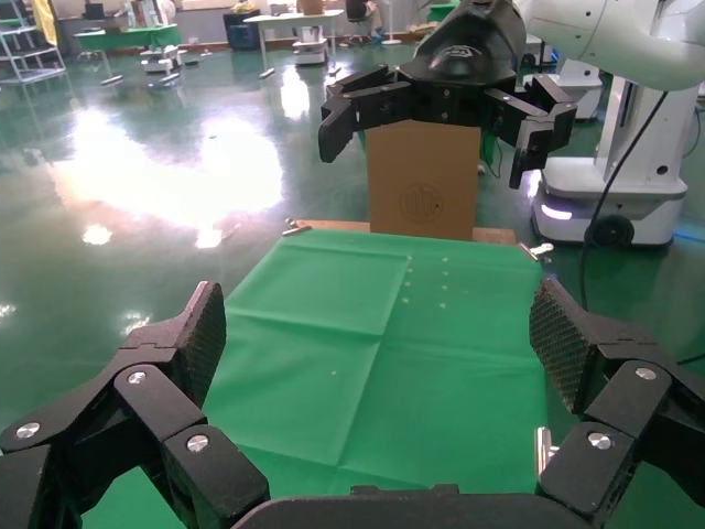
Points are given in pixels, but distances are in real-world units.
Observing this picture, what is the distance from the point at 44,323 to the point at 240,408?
5.542 ft

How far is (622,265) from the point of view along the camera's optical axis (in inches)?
83.62

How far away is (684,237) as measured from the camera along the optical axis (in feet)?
7.584

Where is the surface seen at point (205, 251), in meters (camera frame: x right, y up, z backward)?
(-0.744, 0.063, -2.413)

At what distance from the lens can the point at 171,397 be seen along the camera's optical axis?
3.93 inches

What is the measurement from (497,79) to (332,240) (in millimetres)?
819

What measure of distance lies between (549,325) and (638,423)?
0.179 feet

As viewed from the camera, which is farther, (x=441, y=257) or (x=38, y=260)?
(x=38, y=260)

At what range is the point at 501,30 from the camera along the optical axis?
326 millimetres

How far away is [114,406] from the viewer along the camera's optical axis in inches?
4.15

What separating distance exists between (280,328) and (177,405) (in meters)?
0.764

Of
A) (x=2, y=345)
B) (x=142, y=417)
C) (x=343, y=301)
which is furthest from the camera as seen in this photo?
(x=2, y=345)

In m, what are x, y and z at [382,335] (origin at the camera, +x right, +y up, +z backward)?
(0.052, -0.125, -0.840)

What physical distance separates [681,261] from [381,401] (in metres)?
2.026

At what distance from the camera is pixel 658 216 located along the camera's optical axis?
7.105 ft

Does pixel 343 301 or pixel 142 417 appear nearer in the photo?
pixel 142 417

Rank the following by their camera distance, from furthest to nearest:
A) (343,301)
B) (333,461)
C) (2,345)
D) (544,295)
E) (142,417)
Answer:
(2,345)
(343,301)
(333,461)
(544,295)
(142,417)

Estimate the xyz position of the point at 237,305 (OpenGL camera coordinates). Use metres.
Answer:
(-0.218, -0.078, -0.901)

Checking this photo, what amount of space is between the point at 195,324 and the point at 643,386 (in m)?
0.108

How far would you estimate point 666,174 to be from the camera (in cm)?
210.4

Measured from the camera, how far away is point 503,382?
748 millimetres

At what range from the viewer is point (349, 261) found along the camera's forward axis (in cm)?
104.1

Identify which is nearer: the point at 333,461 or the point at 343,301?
the point at 333,461
